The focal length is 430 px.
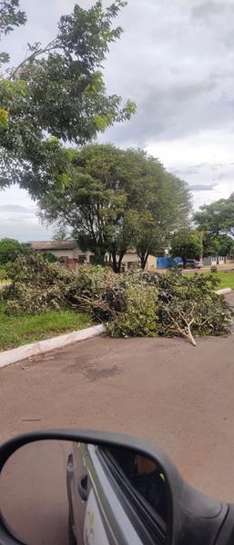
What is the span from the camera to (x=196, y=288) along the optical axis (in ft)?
33.0

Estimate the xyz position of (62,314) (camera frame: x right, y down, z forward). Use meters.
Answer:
(-1.17, 0.91, 9.13)

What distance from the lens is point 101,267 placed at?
37.7ft

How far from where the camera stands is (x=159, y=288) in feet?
33.8

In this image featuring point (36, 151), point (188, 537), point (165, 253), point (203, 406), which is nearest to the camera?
point (188, 537)

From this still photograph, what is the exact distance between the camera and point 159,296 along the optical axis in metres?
9.73

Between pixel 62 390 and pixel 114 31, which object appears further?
pixel 114 31

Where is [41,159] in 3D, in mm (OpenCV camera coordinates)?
(-1371, -2057, 7742)

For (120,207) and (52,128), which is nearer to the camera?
(52,128)

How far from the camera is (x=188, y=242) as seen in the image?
166 ft

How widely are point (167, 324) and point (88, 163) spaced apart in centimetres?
2158

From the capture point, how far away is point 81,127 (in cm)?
819

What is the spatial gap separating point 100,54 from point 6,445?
7.82 meters

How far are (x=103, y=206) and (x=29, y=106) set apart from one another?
70.1 feet

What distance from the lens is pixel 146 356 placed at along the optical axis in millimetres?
6758

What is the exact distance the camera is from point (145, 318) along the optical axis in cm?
849

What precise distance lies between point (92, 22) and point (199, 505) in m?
7.97

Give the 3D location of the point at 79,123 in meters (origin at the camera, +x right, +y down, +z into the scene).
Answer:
(-0.71, -2.85, 8.11)

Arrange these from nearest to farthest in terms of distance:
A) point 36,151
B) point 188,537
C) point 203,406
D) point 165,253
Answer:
point 188,537
point 203,406
point 36,151
point 165,253

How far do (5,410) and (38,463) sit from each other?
10.0 feet

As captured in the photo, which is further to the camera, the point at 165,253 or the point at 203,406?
the point at 165,253

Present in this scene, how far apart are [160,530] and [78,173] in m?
27.8

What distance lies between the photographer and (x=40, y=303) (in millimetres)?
9484
